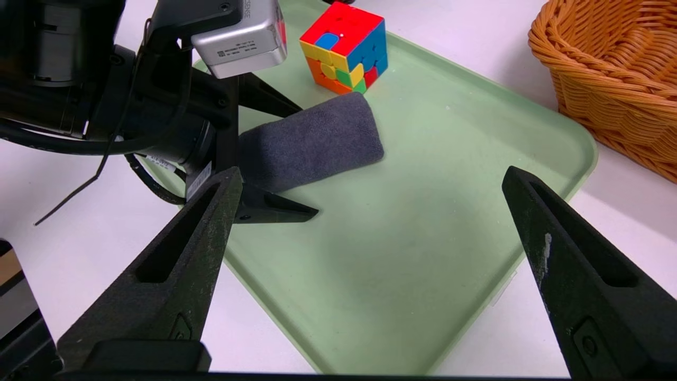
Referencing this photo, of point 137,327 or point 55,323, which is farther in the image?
point 55,323

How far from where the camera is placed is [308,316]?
247 mm

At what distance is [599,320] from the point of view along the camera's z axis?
2.62 inches

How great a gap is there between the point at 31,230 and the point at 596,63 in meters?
0.489

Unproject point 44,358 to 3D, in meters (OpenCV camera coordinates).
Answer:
(-0.349, 0.195, 0.401)

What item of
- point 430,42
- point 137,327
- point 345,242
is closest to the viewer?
point 137,327

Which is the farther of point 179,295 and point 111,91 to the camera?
point 111,91

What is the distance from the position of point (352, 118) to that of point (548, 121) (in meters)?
0.163

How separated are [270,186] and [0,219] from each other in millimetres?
303

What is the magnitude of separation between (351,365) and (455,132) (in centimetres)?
20.3

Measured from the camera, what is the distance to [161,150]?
0.668 ft

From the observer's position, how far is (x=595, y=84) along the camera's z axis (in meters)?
0.201

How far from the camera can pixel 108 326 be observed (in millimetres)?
62

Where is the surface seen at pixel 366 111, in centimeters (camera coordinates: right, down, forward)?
(2.0, -6.4, 26.8)

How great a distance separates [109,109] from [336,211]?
0.168 m

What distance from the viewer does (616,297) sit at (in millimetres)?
65

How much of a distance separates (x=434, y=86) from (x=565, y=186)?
14.2cm

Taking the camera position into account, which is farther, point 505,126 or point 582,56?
point 505,126

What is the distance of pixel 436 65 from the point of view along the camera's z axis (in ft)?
1.092

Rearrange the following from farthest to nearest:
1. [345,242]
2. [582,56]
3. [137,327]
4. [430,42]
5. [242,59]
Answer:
1. [430,42]
2. [345,242]
3. [582,56]
4. [242,59]
5. [137,327]

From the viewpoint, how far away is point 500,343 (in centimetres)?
21.9

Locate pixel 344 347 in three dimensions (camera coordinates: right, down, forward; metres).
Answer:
(0.002, 0.106, 0.233)

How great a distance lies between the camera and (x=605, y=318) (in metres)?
0.065
